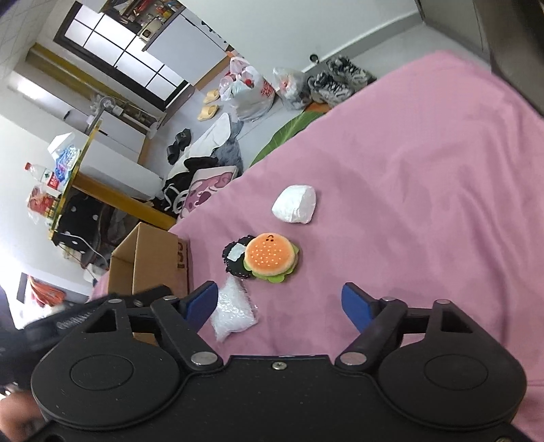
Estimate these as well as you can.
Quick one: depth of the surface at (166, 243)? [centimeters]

Roughly 38.0 cm from the viewpoint.

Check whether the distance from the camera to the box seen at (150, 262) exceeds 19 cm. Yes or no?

yes

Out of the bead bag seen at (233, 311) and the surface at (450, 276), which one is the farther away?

The bead bag seen at (233, 311) is the more distant one.

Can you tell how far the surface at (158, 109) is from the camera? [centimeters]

Roughly 266.5 cm from the viewpoint.

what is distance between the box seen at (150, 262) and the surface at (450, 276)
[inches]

Around 14.6 in, point to point.

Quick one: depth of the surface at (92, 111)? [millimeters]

Estimated at 2123 mm.

